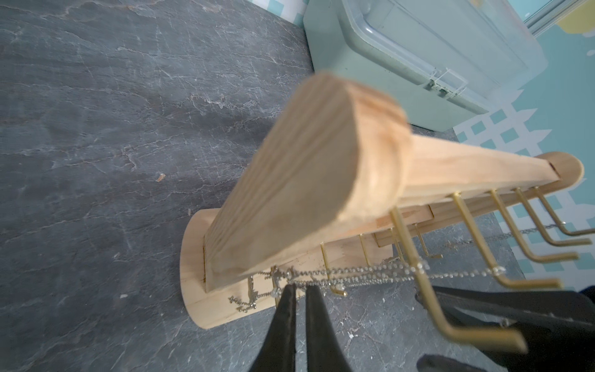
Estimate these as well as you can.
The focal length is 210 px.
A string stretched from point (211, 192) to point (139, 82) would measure 13.2 cm.
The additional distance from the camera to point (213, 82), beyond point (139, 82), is 4.5 cm.
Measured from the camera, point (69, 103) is 17.9 cm away.
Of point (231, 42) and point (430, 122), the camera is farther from point (430, 122).
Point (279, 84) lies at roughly 32.0 cm from the camera.
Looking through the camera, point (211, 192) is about 20.7 cm away.
